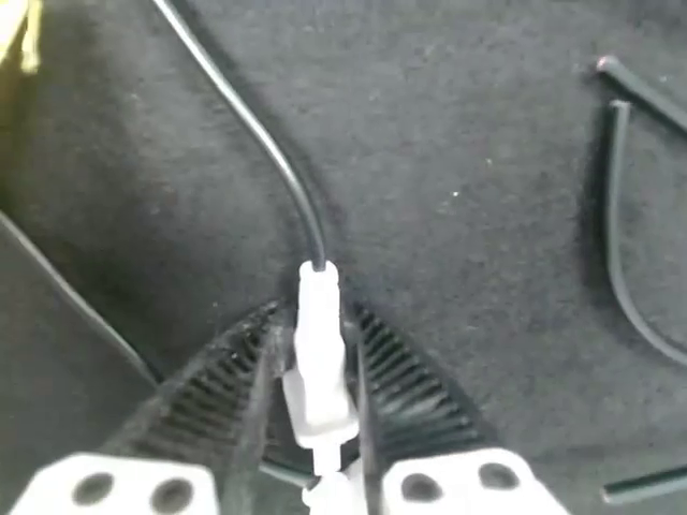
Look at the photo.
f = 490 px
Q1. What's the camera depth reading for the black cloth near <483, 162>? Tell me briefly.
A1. Its depth is about 11.1 centimetres.

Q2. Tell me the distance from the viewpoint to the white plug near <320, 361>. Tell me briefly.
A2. 11.4 centimetres.

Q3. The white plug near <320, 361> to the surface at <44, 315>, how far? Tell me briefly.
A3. Roughly 7.2 centimetres in a straight line.

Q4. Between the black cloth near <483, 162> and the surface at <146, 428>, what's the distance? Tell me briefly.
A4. Approximately 8.8 centimetres.

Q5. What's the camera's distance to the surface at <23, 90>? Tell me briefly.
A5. 10.5 centimetres, roughly.

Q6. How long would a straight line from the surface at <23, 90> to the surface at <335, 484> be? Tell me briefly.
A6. About 11.7 centimetres.

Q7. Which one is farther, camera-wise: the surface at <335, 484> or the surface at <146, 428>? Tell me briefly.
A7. That's the surface at <335, 484>.

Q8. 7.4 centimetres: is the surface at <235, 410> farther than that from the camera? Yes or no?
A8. Yes.

